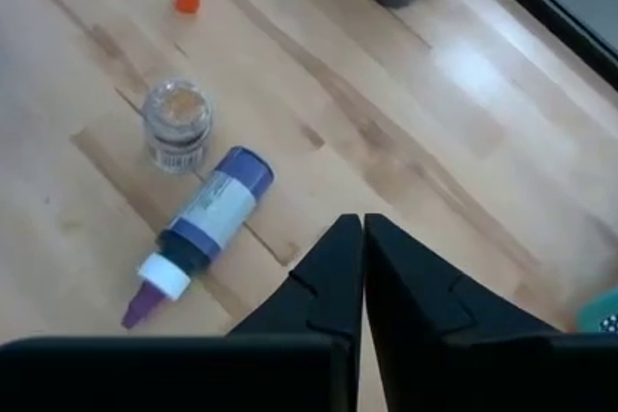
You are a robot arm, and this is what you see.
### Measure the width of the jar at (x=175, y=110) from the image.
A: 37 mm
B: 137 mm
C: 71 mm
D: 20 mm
A: 37 mm

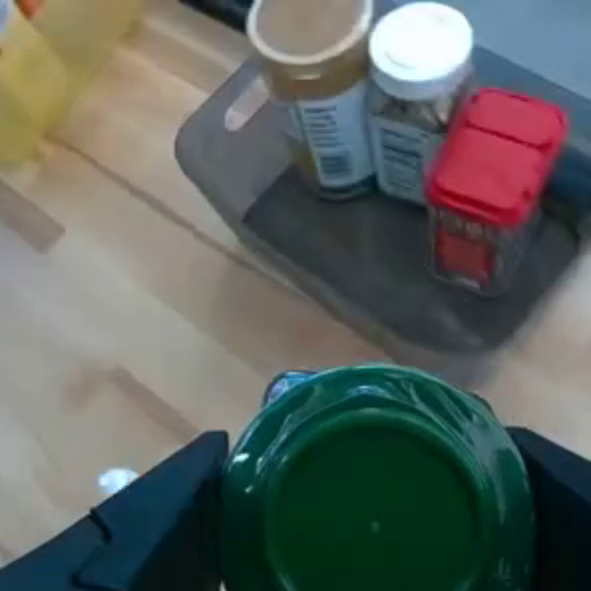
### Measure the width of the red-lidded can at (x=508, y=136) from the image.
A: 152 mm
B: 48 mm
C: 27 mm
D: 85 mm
B: 48 mm

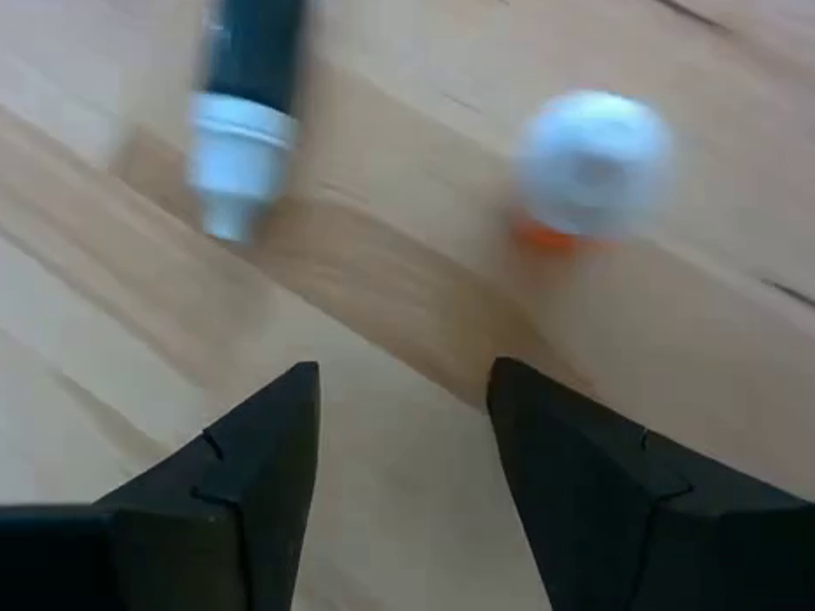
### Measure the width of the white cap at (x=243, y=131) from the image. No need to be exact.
17 mm

